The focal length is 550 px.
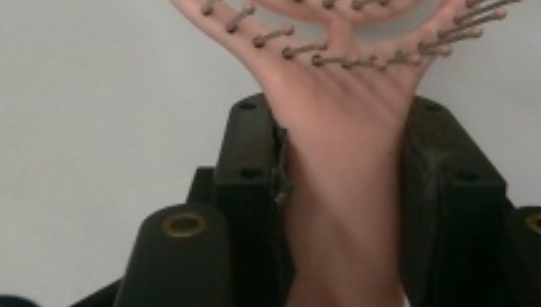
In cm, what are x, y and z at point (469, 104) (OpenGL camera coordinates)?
(9.0, 2.2, -24.5)

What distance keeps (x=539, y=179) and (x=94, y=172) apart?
0.615ft

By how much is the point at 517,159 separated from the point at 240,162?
0.191m

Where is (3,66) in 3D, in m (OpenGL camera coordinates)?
(-0.120, 0.039, -0.245)

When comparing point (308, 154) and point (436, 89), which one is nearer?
point (308, 154)

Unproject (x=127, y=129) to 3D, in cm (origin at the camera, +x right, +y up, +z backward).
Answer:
(-6.1, 1.0, -23.5)

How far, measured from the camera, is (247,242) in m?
0.077

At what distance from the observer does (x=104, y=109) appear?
23.9 cm

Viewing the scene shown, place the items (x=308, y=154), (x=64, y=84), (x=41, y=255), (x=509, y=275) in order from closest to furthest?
(x=509, y=275), (x=308, y=154), (x=41, y=255), (x=64, y=84)

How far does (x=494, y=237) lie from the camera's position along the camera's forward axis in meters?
0.075

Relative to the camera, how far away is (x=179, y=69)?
24.8 cm

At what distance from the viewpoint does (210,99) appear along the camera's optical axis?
0.795 ft

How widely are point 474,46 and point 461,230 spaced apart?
206 millimetres

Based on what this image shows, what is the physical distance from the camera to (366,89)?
3.43 inches

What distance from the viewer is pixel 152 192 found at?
0.225m

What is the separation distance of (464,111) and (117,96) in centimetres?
15.5

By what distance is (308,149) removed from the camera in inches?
3.49

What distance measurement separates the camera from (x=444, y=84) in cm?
24.9

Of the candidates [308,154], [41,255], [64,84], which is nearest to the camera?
[308,154]

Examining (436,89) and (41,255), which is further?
(436,89)

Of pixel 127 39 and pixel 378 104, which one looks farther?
pixel 127 39

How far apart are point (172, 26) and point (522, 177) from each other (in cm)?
17.1
